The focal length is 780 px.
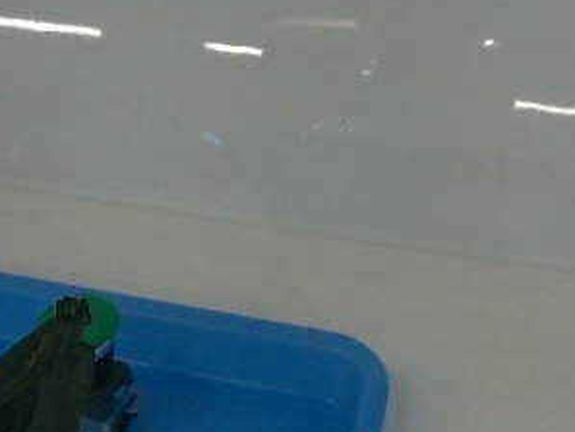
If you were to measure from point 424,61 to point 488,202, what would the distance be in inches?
4.35

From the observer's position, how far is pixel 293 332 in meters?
0.43

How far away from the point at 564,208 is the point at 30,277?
0.35m

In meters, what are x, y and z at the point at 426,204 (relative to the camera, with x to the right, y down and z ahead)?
(0.100, -0.009, 0.556)

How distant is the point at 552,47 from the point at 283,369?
27.9cm

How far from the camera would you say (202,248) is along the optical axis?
1.789 feet

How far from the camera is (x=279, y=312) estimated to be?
0.49m

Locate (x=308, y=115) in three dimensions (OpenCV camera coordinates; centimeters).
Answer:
(1.5, -7.2, 55.3)

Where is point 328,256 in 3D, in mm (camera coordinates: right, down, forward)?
(28, 28, 543)

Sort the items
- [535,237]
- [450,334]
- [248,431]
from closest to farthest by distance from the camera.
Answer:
[248,431]
[450,334]
[535,237]

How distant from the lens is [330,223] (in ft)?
1.85

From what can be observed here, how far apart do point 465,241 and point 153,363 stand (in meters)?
0.24

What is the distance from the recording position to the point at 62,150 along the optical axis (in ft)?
1.97

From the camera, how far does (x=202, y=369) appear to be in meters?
0.44

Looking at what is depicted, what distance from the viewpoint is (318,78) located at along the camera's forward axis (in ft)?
1.79

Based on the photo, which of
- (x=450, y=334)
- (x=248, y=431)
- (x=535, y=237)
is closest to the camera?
(x=248, y=431)

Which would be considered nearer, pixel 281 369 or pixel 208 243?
pixel 281 369

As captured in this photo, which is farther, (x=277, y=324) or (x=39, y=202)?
(x=39, y=202)

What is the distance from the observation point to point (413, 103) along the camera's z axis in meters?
0.54

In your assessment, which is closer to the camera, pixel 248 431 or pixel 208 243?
pixel 248 431

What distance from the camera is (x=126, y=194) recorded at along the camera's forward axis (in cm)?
59.7

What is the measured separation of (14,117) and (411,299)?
12.98 inches

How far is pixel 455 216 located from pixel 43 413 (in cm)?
48.9
